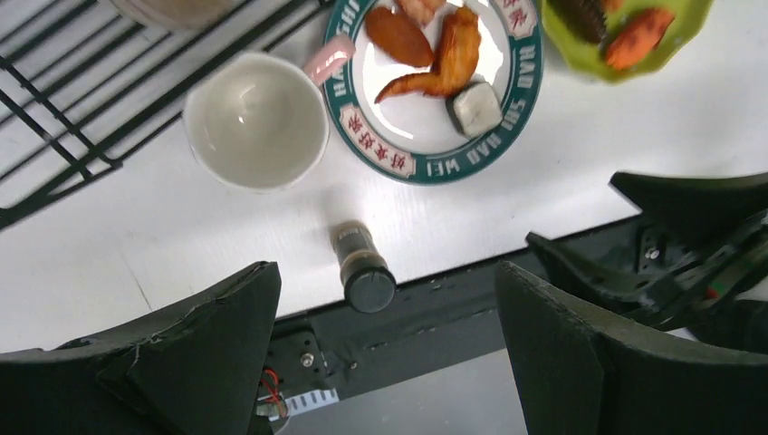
From the fingertips, the distance to the black-capped spice bottle comes to 15 centimetres.
The separation between the fingertips and the plate at 398,133 measures 23 centimetres.
